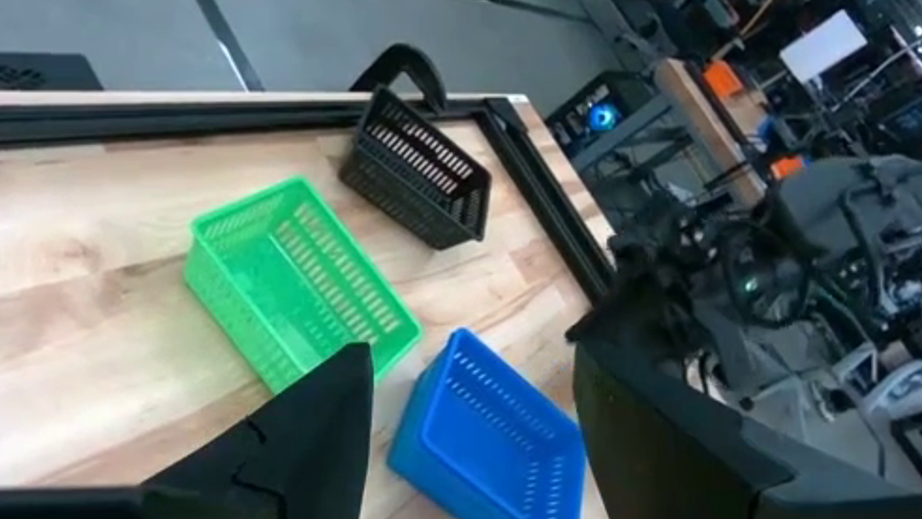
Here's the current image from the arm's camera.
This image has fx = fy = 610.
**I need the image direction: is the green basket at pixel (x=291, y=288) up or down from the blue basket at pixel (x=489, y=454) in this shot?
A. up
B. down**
A.

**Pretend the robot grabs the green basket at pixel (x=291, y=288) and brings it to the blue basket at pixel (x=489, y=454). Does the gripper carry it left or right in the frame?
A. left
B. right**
B.

